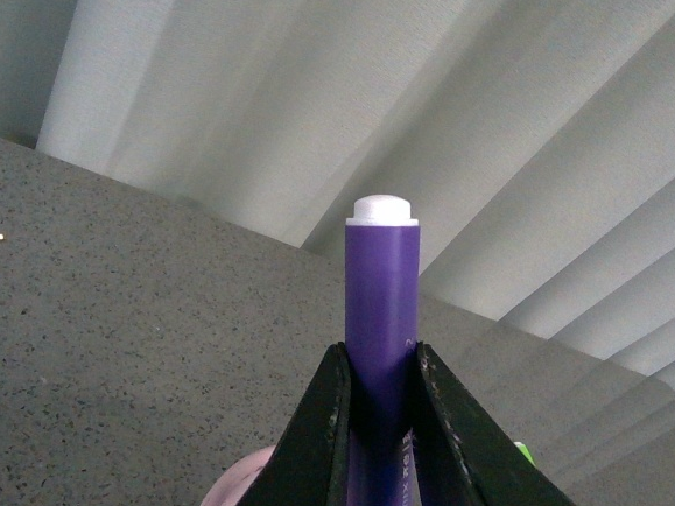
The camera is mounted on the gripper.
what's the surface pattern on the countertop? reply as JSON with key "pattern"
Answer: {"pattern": "speckled"}
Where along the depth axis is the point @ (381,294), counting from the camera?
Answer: about 3.5 in
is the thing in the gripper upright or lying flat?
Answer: It's being held upright.
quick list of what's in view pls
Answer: purple marker-like stick with white end, black gripper fingers, grey surface, pale curtain-like backdrop, part of a pink rounded object, bit of something green
